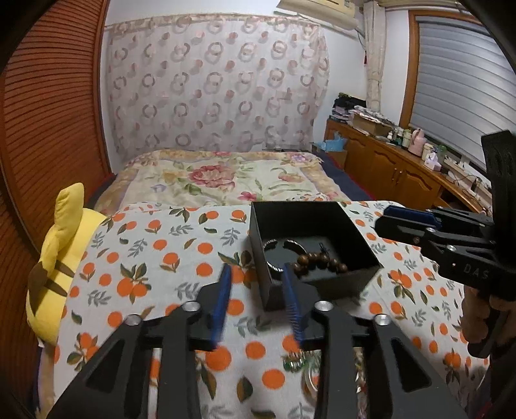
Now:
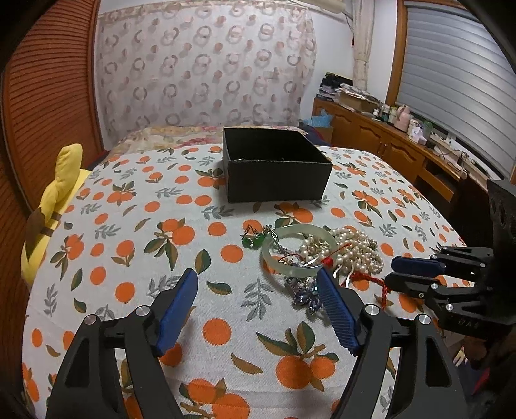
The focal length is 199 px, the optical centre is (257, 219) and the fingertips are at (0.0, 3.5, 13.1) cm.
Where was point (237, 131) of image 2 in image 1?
[269, 207]
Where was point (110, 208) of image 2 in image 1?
[122, 304]
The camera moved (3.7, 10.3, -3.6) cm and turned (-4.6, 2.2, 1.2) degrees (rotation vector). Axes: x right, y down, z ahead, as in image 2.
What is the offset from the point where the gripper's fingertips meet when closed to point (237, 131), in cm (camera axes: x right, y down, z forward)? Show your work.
In image 1: (269, 207)
Lens distortion: too large to triangulate
Estimated depth ≈ 29.5 cm
Right of the camera ≈ -3.2 cm
Down from the camera ≈ -14.0 cm
Offset = (right, down, depth) - fingertips = (-3.2, -14.0, 29.5) - (0.0, 3.5, 13.1) = (-3.2, -17.5, 16.4) cm
Between the fingers? no
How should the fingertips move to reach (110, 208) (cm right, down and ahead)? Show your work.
In image 1: (122, 304)
Lens distortion: too large to triangulate
Estimated depth ≈ 21.1 cm
Right of the camera ≈ -19.6 cm
Down from the camera ≈ -1.5 cm
Offset = (right, down, depth) - fingertips = (-19.6, -1.5, 21.1) - (0.0, 3.5, 13.1) = (-19.6, -5.0, 8.0) cm
Between the fingers? no
